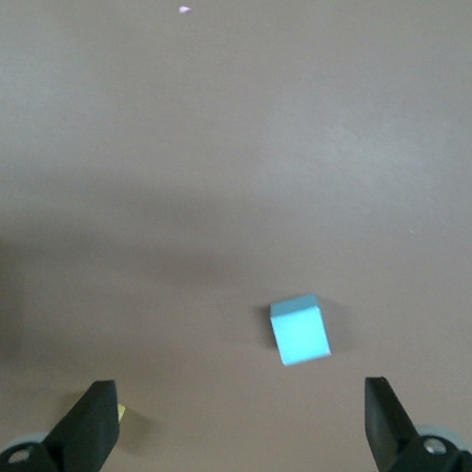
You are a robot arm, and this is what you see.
> how far left or right do the fingers have to go to be in line with the light blue block located at x=295, y=319
I need it in metres. Return JSON. Count right as positive.
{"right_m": 0.044}
> Suppose you drive the end effector forward by 0.2 m. Would you still come up short of the light blue block located at x=295, y=319? Return JSON.
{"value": true}
